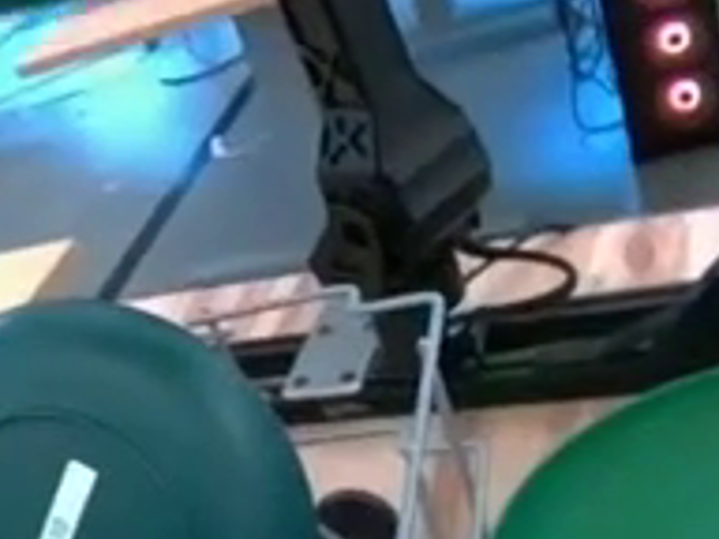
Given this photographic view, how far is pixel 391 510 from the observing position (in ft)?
2.005

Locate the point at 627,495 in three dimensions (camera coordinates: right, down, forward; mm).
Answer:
(119, 105, 582)

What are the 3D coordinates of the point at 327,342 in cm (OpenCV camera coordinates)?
(-2.2, 4.6, 77.2)

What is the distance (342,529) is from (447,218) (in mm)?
169

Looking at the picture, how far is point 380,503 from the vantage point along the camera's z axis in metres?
0.614

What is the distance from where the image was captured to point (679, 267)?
0.768 metres

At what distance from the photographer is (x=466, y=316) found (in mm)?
738

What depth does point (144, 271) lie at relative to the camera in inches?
111.72

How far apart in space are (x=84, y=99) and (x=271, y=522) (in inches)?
153.26

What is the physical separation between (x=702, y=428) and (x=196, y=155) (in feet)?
9.322

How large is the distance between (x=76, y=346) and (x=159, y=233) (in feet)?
8.439

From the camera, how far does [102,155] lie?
3611 millimetres

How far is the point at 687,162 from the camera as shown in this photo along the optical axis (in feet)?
8.055

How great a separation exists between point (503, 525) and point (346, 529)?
0.308 feet

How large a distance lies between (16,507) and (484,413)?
320 millimetres

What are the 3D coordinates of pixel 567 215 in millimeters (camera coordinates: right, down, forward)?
(367, -92, 2416)

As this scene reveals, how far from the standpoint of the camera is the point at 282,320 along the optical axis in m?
0.843

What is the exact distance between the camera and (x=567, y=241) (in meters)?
0.840
